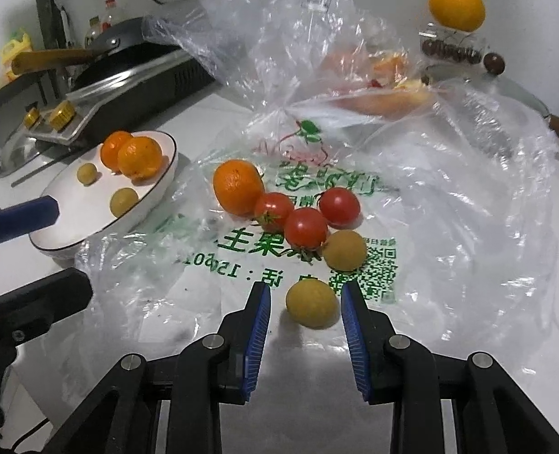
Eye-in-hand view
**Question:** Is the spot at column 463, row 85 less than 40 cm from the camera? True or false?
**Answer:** true

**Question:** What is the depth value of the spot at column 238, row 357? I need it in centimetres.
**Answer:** 7.6

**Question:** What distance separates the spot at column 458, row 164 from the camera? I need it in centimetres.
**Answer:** 15.3

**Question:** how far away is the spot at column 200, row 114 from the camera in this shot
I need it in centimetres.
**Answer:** 37.2

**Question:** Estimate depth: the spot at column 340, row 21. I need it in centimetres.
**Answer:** 25.8

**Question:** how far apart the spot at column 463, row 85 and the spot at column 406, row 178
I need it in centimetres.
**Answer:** 8.8

